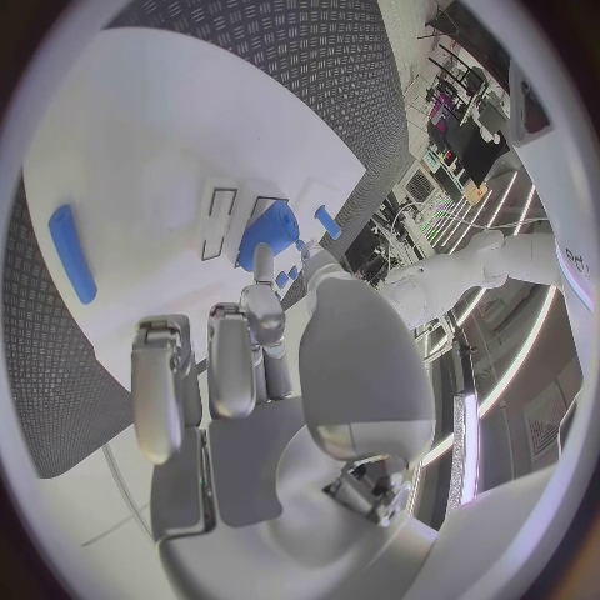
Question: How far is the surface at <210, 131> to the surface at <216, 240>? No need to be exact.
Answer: 7 centimeters

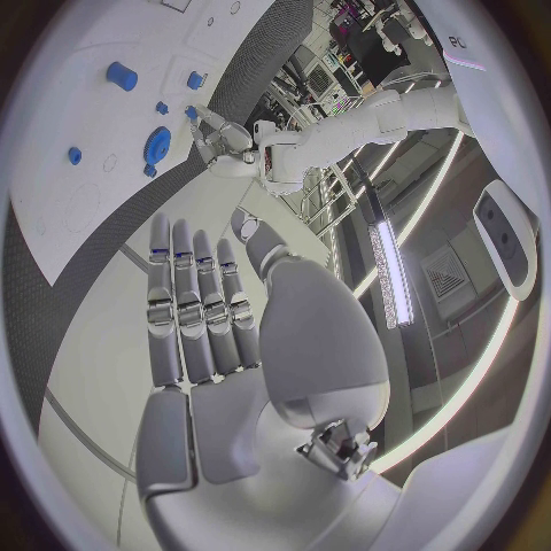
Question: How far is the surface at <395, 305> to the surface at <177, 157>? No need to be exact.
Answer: 79 centimeters

